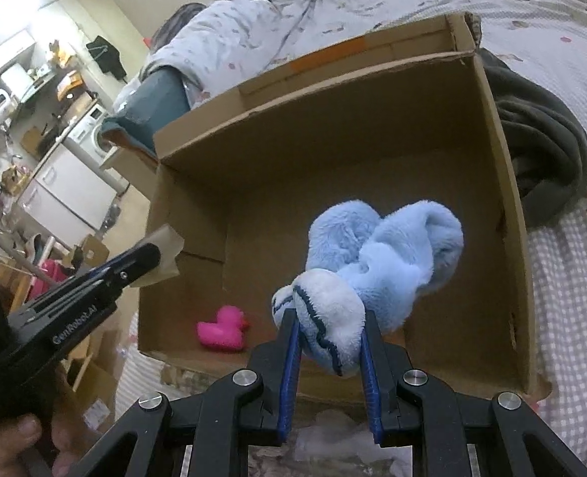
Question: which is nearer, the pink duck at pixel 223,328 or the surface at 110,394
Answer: Should be the pink duck at pixel 223,328.

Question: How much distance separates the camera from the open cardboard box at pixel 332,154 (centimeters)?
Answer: I'd say 26.3cm.

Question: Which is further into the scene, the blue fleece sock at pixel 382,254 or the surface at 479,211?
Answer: The surface at 479,211 is the farther one.

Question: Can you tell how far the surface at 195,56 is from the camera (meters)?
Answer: Roughly 0.704m.

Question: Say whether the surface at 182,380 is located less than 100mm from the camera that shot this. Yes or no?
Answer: no

